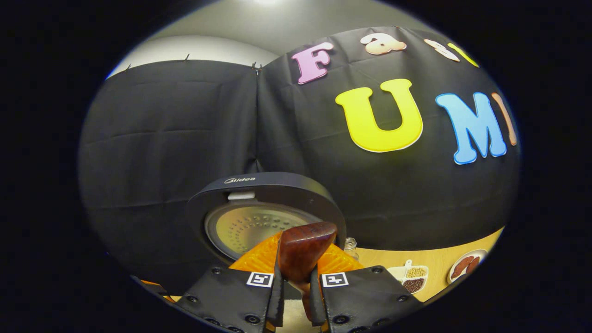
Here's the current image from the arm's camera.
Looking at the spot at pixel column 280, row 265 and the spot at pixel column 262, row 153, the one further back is the spot at pixel column 262, row 153.
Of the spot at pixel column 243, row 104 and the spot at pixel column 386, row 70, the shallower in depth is the spot at pixel column 386, row 70.
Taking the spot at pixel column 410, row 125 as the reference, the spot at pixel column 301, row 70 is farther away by 10 in.
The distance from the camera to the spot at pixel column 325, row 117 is 22 in.
